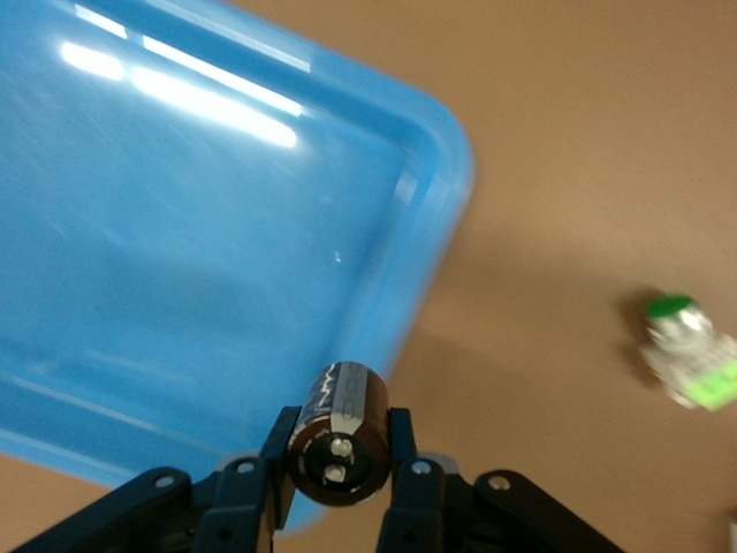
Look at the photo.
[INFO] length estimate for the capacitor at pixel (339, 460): 1.9 inches
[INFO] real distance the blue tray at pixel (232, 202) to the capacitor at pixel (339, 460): 6.6 inches
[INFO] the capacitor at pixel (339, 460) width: 1.1 inches
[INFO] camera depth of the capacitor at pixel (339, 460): 5.2 inches
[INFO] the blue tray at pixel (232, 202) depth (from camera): 9.8 inches
